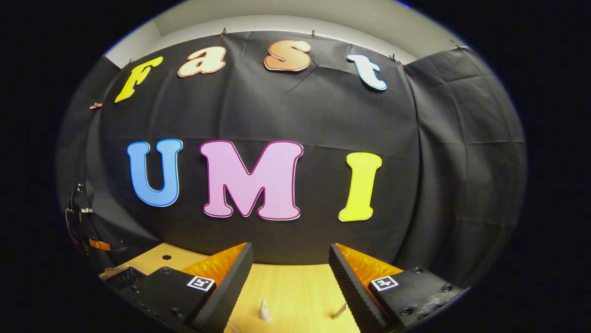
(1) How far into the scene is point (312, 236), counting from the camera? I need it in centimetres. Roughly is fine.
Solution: approx. 57 centimetres
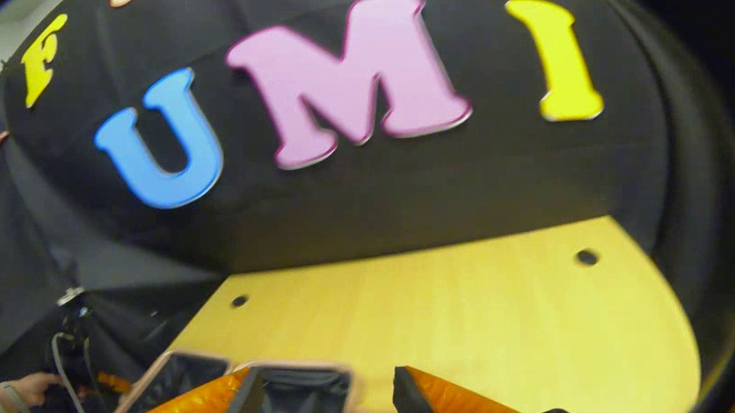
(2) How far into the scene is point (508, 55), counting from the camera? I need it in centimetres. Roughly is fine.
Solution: approx. 42 centimetres
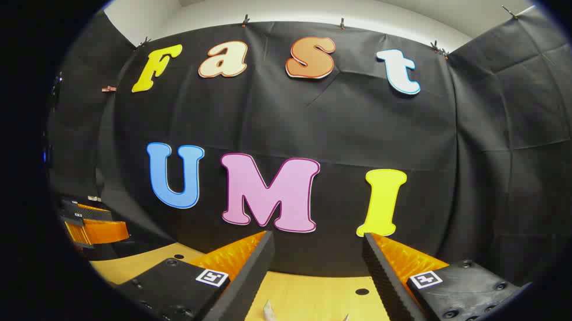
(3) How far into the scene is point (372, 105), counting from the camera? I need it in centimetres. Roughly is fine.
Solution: approx. 61 centimetres
